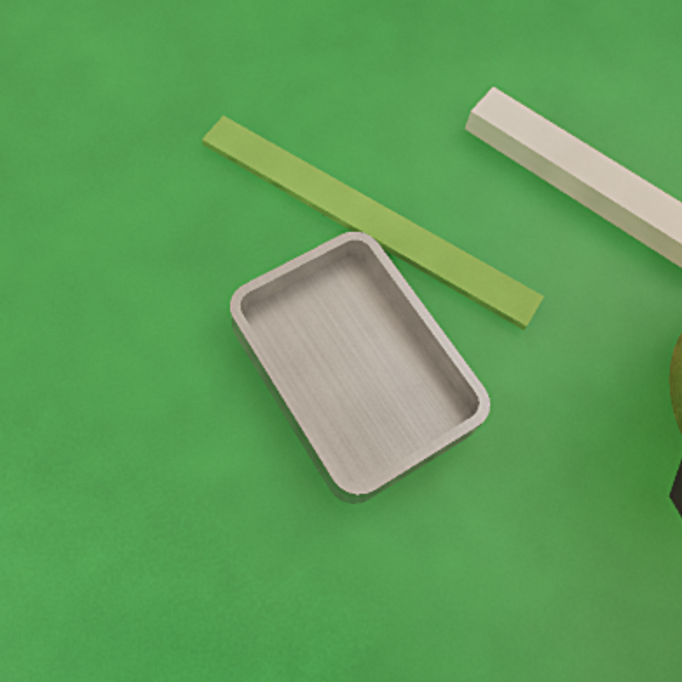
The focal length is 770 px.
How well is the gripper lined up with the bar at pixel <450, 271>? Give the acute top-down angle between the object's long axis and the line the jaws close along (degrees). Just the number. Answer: 34
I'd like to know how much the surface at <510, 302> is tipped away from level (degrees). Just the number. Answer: 1
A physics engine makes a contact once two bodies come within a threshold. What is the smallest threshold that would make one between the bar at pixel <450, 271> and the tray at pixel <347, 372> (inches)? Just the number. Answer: 0.2
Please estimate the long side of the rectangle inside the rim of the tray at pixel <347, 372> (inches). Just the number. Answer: 2.6
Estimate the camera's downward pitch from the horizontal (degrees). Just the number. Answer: 67
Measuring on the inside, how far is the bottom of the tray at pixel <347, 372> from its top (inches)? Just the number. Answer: 0.4
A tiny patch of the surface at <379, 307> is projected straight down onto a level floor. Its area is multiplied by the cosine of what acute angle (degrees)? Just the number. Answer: 0
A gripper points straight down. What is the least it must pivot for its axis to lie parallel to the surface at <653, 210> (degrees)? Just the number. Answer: 90
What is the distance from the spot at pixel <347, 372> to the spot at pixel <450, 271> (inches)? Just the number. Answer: 2.0
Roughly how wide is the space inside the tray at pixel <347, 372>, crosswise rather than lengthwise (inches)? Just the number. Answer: 1.8
